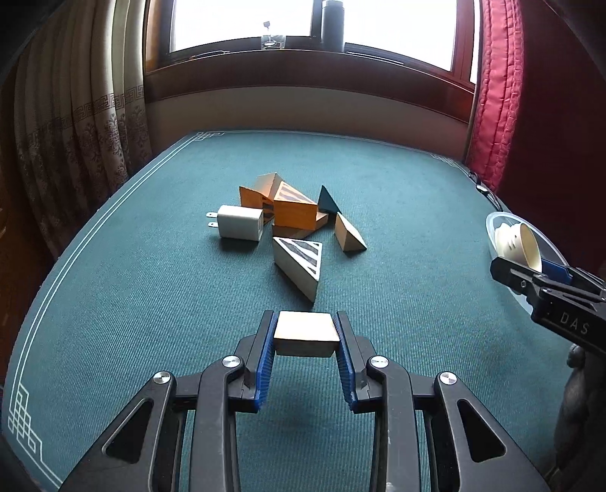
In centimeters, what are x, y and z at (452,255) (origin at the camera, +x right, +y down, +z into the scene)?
(17.8, -0.1, 23.8)

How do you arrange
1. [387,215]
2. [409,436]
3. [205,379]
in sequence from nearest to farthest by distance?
[409,436]
[205,379]
[387,215]

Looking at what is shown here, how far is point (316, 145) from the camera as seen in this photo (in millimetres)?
458

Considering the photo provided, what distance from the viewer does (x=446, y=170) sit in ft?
1.502

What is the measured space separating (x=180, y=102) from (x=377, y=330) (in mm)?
763

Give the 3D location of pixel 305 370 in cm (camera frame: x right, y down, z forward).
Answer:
(0.1, 7.8, 14.4)

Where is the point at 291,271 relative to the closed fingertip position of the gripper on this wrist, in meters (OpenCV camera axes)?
(-0.010, -0.022, 0.062)

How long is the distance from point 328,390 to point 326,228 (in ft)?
0.555

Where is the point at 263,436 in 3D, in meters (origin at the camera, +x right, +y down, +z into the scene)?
(-0.025, 0.110, 0.109)

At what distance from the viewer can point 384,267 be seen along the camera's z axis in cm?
21.8

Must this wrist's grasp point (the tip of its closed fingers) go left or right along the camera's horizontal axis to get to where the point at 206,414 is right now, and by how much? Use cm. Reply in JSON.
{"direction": "left", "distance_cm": 2.6}

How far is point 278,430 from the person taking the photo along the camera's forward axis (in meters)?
0.113

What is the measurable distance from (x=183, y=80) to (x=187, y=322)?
0.702 m

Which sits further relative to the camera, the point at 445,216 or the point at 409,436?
the point at 445,216

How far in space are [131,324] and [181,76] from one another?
27.59 inches

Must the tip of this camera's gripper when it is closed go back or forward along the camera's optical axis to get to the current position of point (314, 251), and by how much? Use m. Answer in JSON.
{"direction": "forward", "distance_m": 0.054}

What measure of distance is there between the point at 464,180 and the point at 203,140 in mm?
627

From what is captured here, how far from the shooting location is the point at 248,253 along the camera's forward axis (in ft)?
0.718

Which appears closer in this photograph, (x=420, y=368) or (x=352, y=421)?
(x=352, y=421)

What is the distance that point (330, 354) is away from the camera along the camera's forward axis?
100 millimetres

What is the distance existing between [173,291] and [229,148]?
36.1 centimetres

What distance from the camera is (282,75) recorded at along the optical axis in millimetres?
485

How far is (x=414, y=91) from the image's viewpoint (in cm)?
47.7

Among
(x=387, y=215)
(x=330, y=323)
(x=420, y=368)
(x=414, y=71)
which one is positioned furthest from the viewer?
(x=414, y=71)

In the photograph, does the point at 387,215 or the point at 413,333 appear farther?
the point at 387,215

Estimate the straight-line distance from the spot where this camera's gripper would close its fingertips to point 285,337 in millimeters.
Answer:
35

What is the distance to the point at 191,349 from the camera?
5.73 inches
